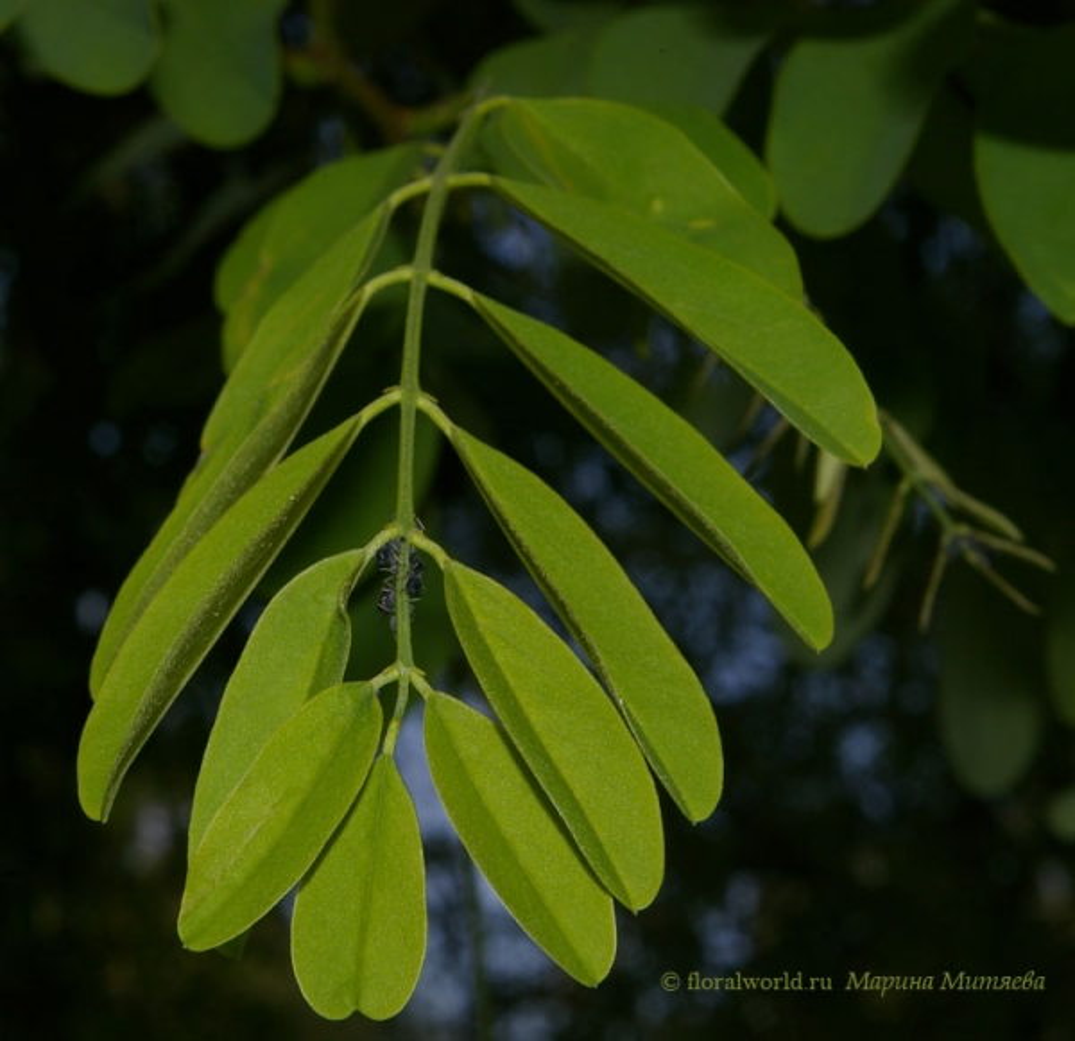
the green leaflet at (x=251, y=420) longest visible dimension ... 4.0 centimetres
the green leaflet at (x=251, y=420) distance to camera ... 15.9 centimetres
